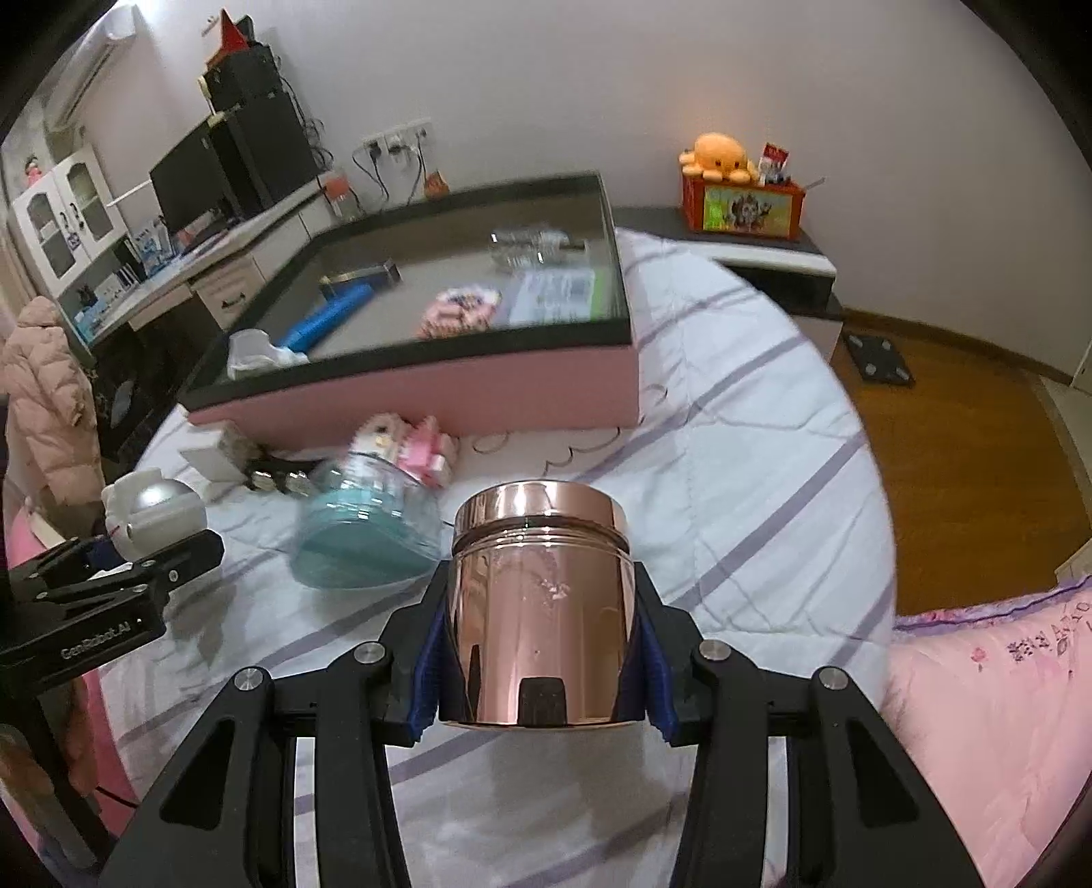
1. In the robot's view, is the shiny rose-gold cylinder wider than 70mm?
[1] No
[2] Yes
[1] No
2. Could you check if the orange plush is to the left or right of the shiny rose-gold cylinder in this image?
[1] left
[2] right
[2] right
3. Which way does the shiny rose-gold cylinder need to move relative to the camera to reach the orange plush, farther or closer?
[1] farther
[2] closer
[1] farther
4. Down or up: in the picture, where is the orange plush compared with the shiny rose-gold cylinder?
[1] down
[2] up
[2] up
